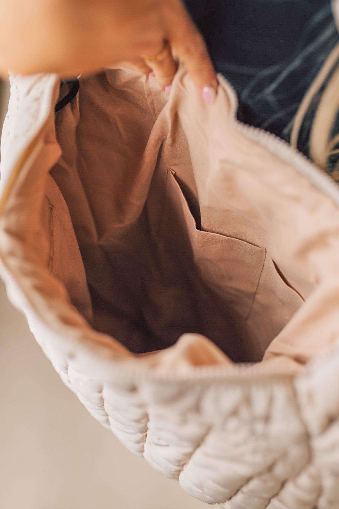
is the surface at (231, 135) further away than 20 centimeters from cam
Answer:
yes
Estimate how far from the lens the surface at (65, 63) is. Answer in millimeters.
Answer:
approx. 369 millimeters
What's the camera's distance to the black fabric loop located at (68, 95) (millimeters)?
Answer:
approx. 465 millimeters
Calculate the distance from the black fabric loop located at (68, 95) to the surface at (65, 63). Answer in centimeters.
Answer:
approx. 9.8 centimeters
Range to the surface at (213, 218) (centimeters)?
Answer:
approx. 51.1 centimeters
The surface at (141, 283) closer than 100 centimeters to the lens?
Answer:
yes
